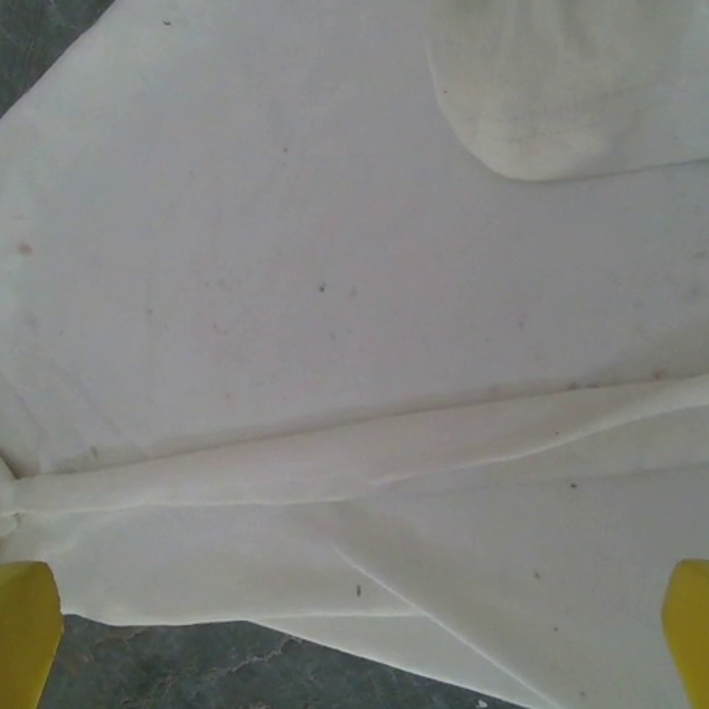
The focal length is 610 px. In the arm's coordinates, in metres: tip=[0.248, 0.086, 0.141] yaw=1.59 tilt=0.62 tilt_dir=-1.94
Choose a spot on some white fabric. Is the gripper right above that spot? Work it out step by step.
White fabric: at (247, 357)
Spot straight below the gripper: (574, 395)
Gap right in the image ~ -0.138 m
Gap up in the image ~ -0.004 m
Image right, in the arm's axes = (cos(yaw), sin(yaw)) = (cos(1.59), sin(1.59)) = (-0.019, 1.000)
Image up, in the arm's axes = (-sin(yaw), cos(yaw)) = (-1.000, -0.019)
Move = gap right * image right + gap up * image up = -0.138 * (-0.019, 1.000) + (-0.004) * (-1.000, -0.019) = (0.007, -0.138) m
Target = tip + move = (0.248, 0.086) + (0.007, -0.138) = (0.255, -0.052) m
Distance to move = sqrt(0.007**2 + (-0.138)**2) = 0.138 m
Lined up (within 0.02 m)? 0.138 >= 0.02, so no
